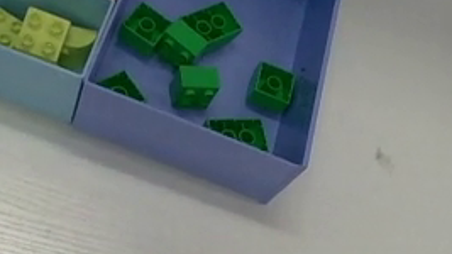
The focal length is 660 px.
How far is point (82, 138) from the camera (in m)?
0.51
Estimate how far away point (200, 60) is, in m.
0.56
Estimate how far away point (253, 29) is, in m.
0.59
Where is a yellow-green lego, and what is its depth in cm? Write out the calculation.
Pixel: (41, 38)
Endpoints: (22, 27), (63, 42)
Apparent size = √((63 - 22)² + (42 - 27)²) = 44 px
True size ≈ 3.1 cm
Distance from the camera = focal length × true size / apparent size = 660 × 3.1 / 44 = 46.5 cm
